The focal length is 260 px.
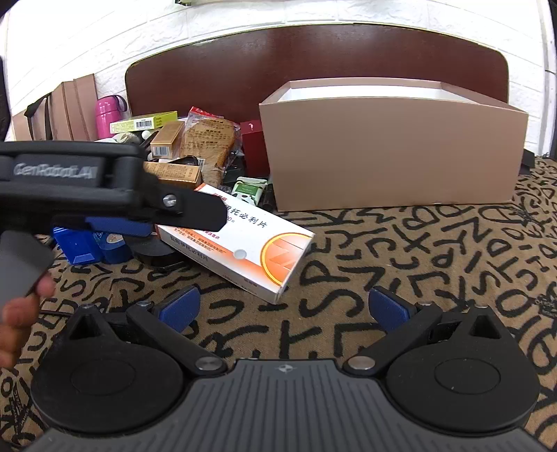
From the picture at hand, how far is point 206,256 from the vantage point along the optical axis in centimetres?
17.9

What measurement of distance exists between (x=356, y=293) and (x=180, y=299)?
0.118 m

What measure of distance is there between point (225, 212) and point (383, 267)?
12.8 cm

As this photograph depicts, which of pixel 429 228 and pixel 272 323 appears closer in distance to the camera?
pixel 272 323

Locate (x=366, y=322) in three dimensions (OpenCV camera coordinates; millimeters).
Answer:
(50, 61, 150)

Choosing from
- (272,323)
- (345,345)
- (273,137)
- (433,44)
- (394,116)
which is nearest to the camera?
(345,345)

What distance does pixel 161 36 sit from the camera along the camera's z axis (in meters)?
0.404

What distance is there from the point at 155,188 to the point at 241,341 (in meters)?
0.103

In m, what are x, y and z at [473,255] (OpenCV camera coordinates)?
(0.163, 0.026, 0.183)

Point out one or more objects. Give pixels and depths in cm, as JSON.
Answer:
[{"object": "pink bottle", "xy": [106, 116], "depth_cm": 45.2}]

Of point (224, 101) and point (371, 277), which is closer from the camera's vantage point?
point (371, 277)

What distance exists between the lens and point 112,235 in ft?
0.788

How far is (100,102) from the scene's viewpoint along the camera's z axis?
1.435 feet

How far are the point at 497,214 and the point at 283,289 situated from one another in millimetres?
257

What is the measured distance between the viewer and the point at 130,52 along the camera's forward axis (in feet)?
1.372

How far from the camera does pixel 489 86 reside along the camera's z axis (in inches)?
14.09

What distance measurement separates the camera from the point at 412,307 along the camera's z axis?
0.301ft

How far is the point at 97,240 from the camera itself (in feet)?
0.747
